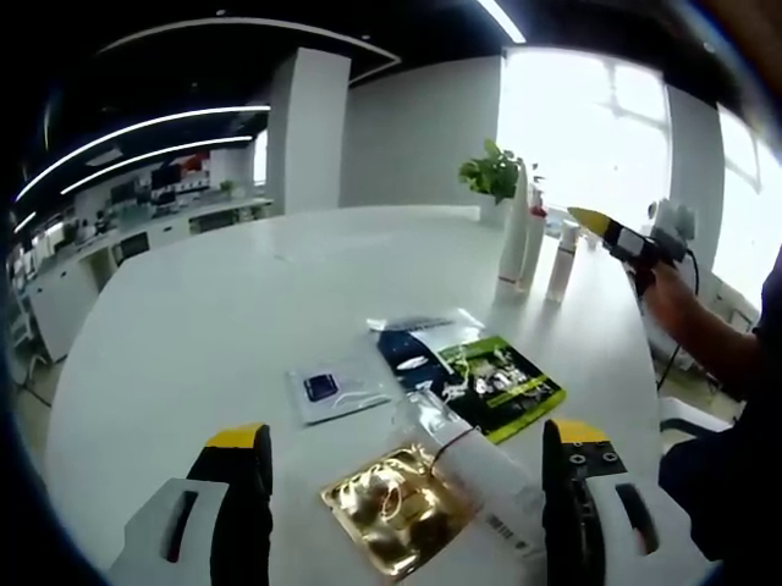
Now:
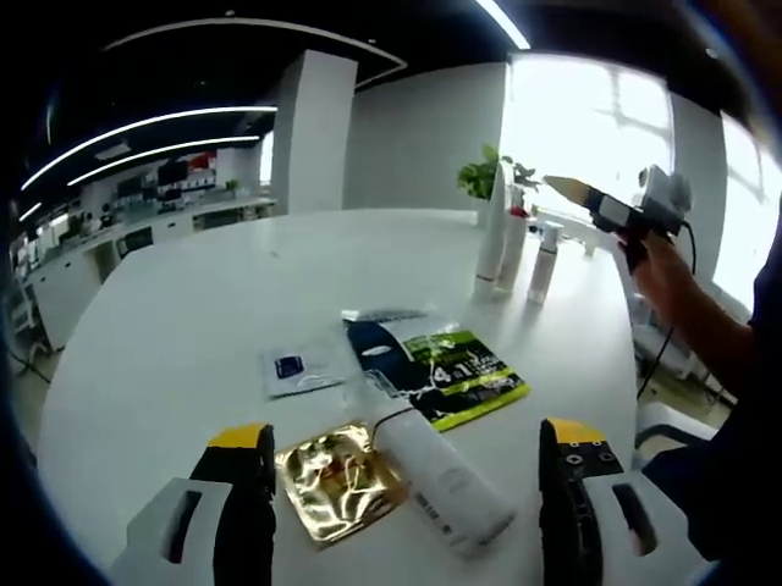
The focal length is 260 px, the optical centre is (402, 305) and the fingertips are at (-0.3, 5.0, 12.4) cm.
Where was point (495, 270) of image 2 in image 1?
[517, 272]
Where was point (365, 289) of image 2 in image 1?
[384, 295]
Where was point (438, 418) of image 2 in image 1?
[486, 432]
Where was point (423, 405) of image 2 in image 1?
[470, 420]
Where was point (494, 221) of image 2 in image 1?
[516, 223]
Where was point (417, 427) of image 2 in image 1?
[482, 449]
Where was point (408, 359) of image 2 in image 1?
[447, 371]
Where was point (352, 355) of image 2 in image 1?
[387, 370]
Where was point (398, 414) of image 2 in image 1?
[461, 438]
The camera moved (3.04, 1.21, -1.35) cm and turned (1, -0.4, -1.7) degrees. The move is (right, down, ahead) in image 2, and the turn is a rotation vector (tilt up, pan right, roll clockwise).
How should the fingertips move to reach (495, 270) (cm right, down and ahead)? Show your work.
In image 1: (517, 272)
Lens distortion: too large to triangulate
Depth ≈ 31.8 cm
Right of the camera ≈ 11.9 cm
Down from the camera ≈ -4.6 cm
From the fingertips = (right, down, depth) − fingertips = (11.9, -4.6, 31.8) − (-0.3, 5.0, 12.4) = (12.2, -9.6, 19.4) cm
Between the fingers? no
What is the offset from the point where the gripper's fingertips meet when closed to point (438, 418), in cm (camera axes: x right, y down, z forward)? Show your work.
In image 1: (486, 432)
Lens distortion: too large to triangulate
Depth ≈ 16.2 cm
Right of the camera ≈ 2.4 cm
Down from the camera ≈ 7.6 cm
From the fingertips = (right, down, depth) − fingertips = (2.4, 7.6, 16.2) − (-0.3, 5.0, 12.4) = (2.7, 2.6, 3.8) cm
Between the fingers? no
